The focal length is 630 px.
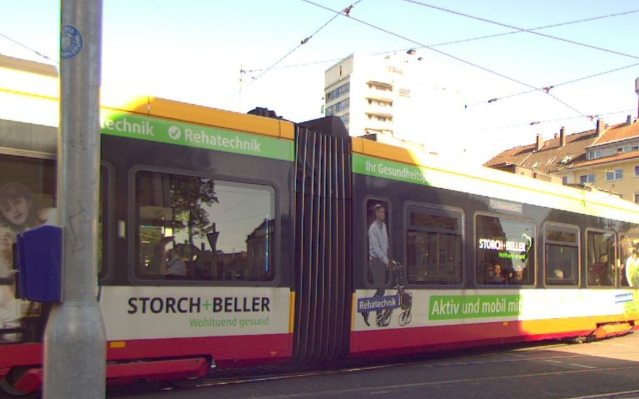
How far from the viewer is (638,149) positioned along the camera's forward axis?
210 feet

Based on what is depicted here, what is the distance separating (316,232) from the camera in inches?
327

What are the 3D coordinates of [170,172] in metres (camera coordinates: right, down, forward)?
(-1.67, -0.28, 7.19)

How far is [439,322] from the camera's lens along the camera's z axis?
981 cm

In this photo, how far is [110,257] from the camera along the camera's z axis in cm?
678

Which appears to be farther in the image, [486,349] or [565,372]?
[486,349]

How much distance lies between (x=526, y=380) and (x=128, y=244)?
524cm

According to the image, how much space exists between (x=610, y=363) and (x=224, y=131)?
6845mm

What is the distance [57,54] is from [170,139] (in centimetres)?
568

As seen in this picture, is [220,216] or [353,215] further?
[220,216]

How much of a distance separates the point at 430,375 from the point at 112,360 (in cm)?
408

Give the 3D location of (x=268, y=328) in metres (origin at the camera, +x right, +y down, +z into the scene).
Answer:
(-0.63, 1.54, 7.73)

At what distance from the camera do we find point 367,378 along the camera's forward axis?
785 cm

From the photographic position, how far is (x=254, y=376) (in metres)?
8.00

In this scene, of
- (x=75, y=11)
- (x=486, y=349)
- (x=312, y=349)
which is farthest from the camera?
(x=486, y=349)

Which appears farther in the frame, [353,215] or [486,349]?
[486,349]

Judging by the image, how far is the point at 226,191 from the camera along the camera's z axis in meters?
10.00

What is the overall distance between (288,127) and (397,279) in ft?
8.79

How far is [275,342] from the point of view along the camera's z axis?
7.79 m

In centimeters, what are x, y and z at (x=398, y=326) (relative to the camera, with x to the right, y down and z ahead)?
(119, 183, 915)

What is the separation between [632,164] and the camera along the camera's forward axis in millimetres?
66604

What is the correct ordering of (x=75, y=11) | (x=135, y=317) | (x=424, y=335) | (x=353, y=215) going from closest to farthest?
(x=75, y=11) → (x=135, y=317) → (x=353, y=215) → (x=424, y=335)

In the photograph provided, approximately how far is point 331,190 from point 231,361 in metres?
2.61
